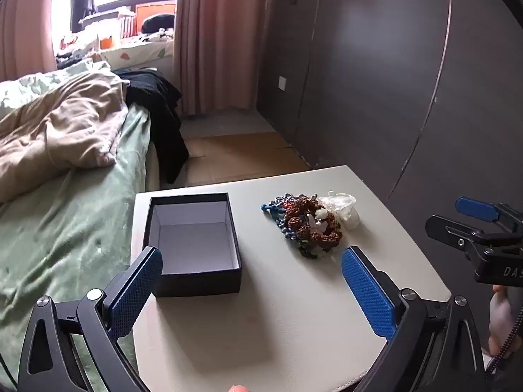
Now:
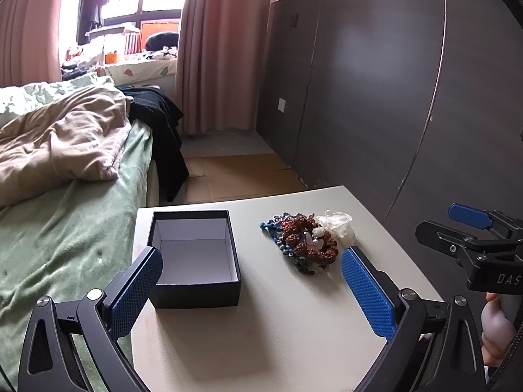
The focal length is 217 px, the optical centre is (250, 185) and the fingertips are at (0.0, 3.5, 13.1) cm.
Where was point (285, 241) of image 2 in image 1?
[287, 224]
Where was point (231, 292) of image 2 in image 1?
[232, 279]
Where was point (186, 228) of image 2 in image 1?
[185, 212]
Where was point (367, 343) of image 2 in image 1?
[370, 331]
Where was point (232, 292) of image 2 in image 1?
[234, 279]
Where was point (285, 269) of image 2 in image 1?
[287, 252]
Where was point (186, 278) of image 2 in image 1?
[186, 265]
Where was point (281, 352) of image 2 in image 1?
[285, 339]
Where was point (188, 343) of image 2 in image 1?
[190, 331]
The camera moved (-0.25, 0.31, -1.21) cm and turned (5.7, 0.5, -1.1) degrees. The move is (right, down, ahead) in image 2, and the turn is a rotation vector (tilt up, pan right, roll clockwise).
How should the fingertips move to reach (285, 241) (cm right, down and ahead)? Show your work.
Match in image 1: (287, 224)
Lens distortion: small
Without the rotation = (287, 224) rotated by (-5.7, -0.5, 1.1) degrees = (285, 247)
Disparity in y = 247 − 241 = 6 px, too small to triangulate
Estimated depth ≈ 31.0 cm
Right of the camera ≈ 5.2 cm
Down from the camera ≈ 8.4 cm
From the fingertips = (right, down, depth) − fingertips = (5.2, 8.4, 31.0) − (0.0, 3.5, 13.1) = (5.2, 4.9, 17.9) cm
Would closing now pinch that exact spot? no
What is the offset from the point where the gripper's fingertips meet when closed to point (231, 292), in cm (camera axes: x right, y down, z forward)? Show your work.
Match in image 1: (232, 279)
Lens distortion: too large to triangulate
Estimated depth ≈ 21.1 cm
Right of the camera ≈ -2.1 cm
Down from the camera ≈ 11.4 cm
From the fingertips = (right, down, depth) − fingertips = (-2.1, 11.4, 21.1) − (0.0, 3.5, 13.1) = (-2.1, 7.9, 8.0) cm
Would closing now pinch that exact spot? no
